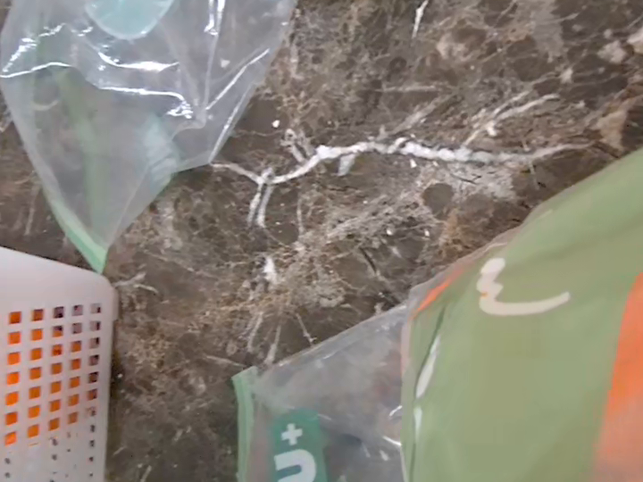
Determine the additional camera distance of the surface at [17, 73] over the surface at [597, 152].
Answer: 14.2 cm.
Determine the additional camera distance of the surface at [149, 114] over the surface at [418, 205].
Answer: 7.4 cm.
Determine the additional camera distance of the surface at [222, 119] over the surface at [521, 85].
Answer: 10.7 cm.
Measure how far the surface at [597, 152] and the surface at [521, 85] are from each other.
Answer: 4.5 cm.
Find the distance between the surface at [623, 21] and the camera.
Answer: 22.6 cm.
